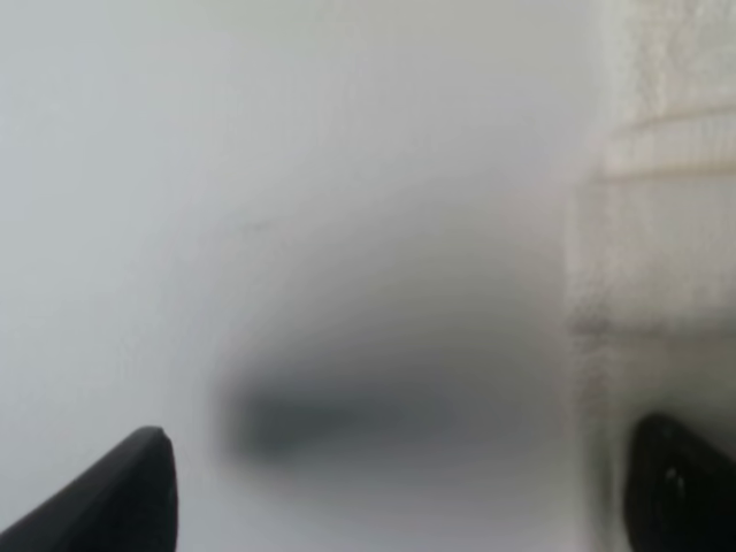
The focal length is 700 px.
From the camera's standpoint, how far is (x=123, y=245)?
12.4 cm

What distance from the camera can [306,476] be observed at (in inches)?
5.41

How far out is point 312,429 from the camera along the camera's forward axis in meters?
0.134

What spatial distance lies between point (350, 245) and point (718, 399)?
66 millimetres

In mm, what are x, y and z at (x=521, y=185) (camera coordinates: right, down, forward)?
(24, -15, 112)

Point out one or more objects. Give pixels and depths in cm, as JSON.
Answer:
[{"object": "cream towel", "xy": [673, 173], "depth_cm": 10.9}]

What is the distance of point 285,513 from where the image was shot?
0.141 meters

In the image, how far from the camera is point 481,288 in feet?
0.391

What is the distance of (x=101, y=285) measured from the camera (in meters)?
0.127

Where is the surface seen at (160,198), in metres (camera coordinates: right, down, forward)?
(-0.037, -0.014, 0.120)

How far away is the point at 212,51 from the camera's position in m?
0.110

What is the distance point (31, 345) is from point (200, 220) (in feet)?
0.142

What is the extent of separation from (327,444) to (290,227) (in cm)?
4.4

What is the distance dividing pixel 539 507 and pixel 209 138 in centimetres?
9.1

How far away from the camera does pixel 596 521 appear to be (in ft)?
0.422

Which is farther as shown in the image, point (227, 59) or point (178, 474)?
point (178, 474)

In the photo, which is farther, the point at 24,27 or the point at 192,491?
the point at 192,491
